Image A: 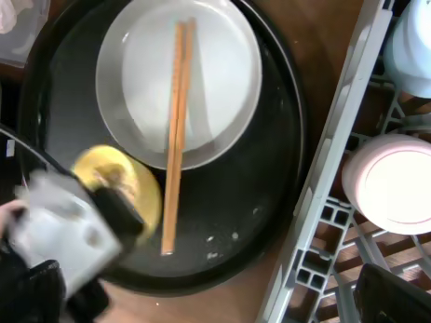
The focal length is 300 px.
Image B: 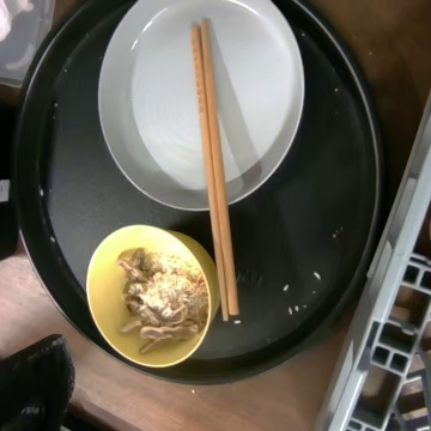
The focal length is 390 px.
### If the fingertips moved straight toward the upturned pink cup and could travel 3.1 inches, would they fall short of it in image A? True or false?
True.

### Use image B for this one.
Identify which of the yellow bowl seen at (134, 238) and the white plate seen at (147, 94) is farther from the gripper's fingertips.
white plate

